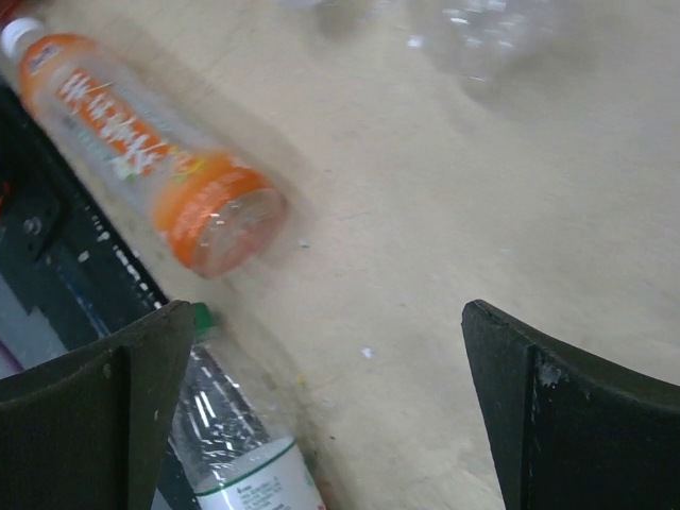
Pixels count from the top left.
If this image were projected onto a thin translucent screen, which side of the bottle @ [211, 204] would the white cap @ [23, 26] seem to be on, left or right, to someone standing behind the screen? Answer: right
To look directly at the white cap @ [23, 26], should a person facing the camera head-on turn left or right? Answer: right
Is there more horizontal room between the bottle @ [211, 204] and the left edge of the photo than between it and the right edge? Answer: no
Treating the picture as a map oriented with north at the top, which is further south: the bottle @ [211, 204] or the white cap @ [23, 26]? Answer: the bottle
